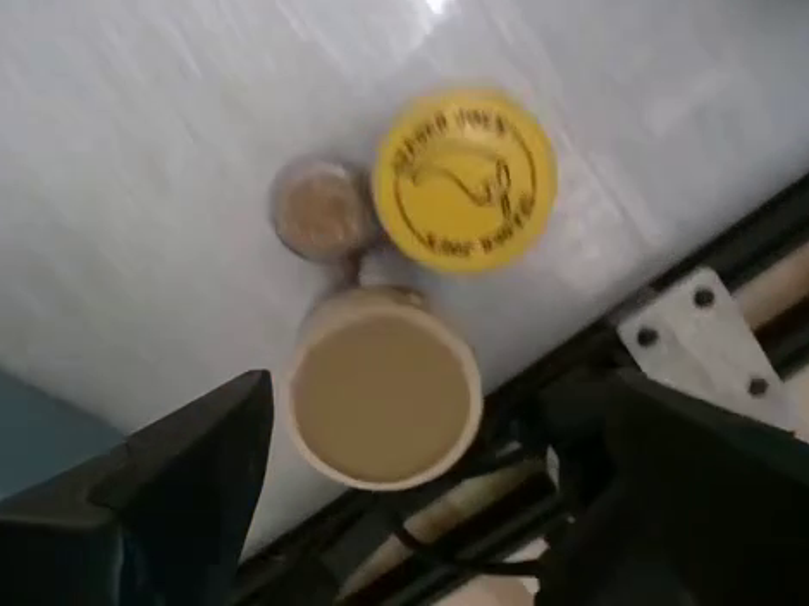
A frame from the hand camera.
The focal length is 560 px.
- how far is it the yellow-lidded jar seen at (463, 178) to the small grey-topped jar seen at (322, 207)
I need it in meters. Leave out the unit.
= 0.070
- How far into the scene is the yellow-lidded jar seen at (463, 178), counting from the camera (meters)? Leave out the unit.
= 0.144
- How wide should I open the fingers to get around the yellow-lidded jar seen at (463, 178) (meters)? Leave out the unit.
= 0.048
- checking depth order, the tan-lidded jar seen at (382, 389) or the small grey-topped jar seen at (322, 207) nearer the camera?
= tan-lidded jar
